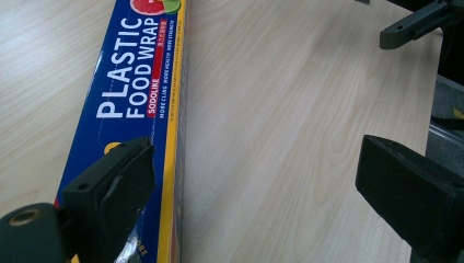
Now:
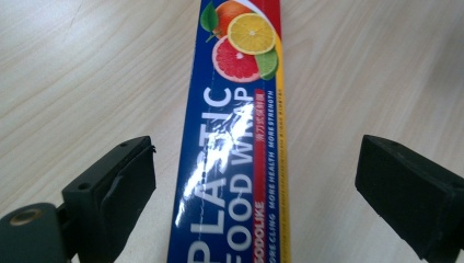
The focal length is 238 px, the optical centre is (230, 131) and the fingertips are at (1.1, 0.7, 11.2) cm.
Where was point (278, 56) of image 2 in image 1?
[181, 2]
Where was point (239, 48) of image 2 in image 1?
out of view
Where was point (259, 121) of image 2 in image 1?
[161, 35]
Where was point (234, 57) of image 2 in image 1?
[147, 2]
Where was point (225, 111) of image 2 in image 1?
[136, 30]
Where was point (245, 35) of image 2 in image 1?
out of view
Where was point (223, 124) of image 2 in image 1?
[134, 37]
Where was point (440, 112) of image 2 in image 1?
[324, 65]
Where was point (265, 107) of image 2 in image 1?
[166, 29]
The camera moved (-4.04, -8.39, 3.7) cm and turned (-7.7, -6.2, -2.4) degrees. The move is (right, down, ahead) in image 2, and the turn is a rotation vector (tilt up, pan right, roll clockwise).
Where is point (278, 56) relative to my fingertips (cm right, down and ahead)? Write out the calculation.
In image 1: (181, 2)
Lens distortion: small
Without the rotation = (181, 2) rotated by (7.7, 6.2, 2.4) degrees = (211, -42)
Parallax in y = -42 − 56 = -98 px
Pixels from centre = -42 − 131 = -173 px
Depth = (focal length × move down − pixels from centre × move ahead) ÷ parallax = (238 × (-8.39) − (-173) × 3.7) ÷ (-98) = (-1996.82 − (-640.1)) ÷ (-98) = -1356.72 ÷ (-98) = 13.8 cm
Right of the camera = (x − centre x) × depth ÷ focal length = (278 − 230) × 13.8 ÷ 238 = 2.8 cm
Down from the camera = (y − centre y) × depth ÷ focal length = (56 − 131) × 13.8 ÷ 238 = -4.3 cm
Offset = (right, down, depth) − fingertips = (2.8, -4.3, 13.8) − (1.1, 0.7, 11.2) = (1.7, -5.0, 2.6) cm
Between the fingers? no
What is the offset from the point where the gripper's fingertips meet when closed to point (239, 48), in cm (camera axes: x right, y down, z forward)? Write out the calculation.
In image 1: out of view, so can't triangulate
Depth ≈ 13.6 cm
Right of the camera = (x − centre x) × depth ÷ focal length = (239 − 230) × 13.6 ÷ 238 = 0.5 cm
Down from the camera = (y − centre y) × depth ÷ focal length = (48 − 131) × 13.6 ÷ 238 = -4.7 cm
Offset = (right, down, depth) − fingertips = (0.5, -4.7, 13.6) − (1.1, 0.7, 11.2) = (-0.6, -5.4, 2.4) cm
Between the fingers? no
